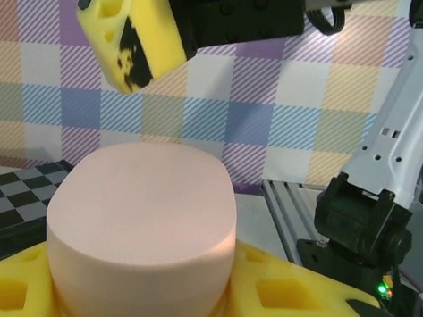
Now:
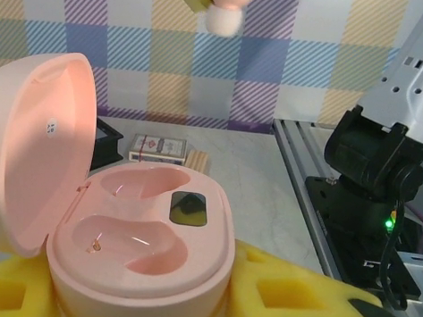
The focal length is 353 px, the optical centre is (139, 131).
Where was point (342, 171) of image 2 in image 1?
[334, 237]
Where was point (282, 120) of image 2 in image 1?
[270, 181]
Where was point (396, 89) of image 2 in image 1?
[378, 157]
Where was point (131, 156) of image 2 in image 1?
hidden
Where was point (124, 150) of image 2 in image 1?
hidden
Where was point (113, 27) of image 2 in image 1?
[106, 91]
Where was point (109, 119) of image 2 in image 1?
hidden
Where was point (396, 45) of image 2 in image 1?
[373, 110]
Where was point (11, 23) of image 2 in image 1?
[8, 87]
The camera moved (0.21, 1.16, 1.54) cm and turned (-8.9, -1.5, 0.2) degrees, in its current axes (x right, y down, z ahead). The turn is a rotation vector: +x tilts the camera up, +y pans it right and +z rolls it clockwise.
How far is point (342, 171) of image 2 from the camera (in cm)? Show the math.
Match in image 1: (334, 237)
Lens distortion: small
Corrected for the turn = (334, 237) rotated by (8.9, 1.5, -0.2) degrees = (340, 180)
Disparity in y = 180 - 171 = 9 px, too small to triangulate
Estimated depth ≈ 38.8 cm
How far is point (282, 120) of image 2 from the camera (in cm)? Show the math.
Match in image 1: (270, 181)
Lens distortion: small
Corrected for the turn = (270, 181) rotated by (8.9, 1.5, -0.2) degrees = (279, 126)
Disparity in y = 126 - 120 = 6 px, too small to triangulate
Estimated depth ≈ 72.1 cm
